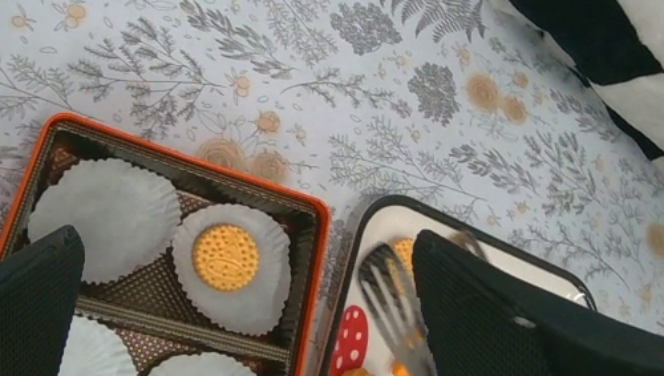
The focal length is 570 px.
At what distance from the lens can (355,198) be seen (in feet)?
1.60

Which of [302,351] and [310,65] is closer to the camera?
[302,351]

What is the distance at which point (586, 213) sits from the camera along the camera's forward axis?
0.62m

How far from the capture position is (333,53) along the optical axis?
1.672 ft

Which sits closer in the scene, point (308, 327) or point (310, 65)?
point (308, 327)

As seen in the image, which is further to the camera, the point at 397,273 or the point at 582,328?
the point at 397,273

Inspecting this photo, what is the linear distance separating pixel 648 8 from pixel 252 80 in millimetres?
334

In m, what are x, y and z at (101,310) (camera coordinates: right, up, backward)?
(-0.140, -0.074, -0.333)

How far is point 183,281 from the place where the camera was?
37.9 cm

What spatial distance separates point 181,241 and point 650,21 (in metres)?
0.43

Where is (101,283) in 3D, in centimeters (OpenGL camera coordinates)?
(-14.8, -6.2, -35.3)

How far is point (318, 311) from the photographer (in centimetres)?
44.9

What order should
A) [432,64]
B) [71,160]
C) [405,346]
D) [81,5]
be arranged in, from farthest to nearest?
1. [432,64]
2. [405,346]
3. [81,5]
4. [71,160]

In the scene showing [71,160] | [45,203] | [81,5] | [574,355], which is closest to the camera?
[574,355]

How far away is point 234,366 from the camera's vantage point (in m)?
0.39

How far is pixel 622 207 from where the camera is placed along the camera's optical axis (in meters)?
0.65

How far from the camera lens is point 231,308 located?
403mm

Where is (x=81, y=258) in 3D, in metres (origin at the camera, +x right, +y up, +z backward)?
(-0.067, -0.019, -0.146)

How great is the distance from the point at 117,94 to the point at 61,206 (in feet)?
0.33

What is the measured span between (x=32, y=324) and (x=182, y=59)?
35.9cm

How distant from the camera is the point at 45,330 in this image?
0.12 metres

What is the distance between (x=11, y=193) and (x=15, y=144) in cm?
3.4
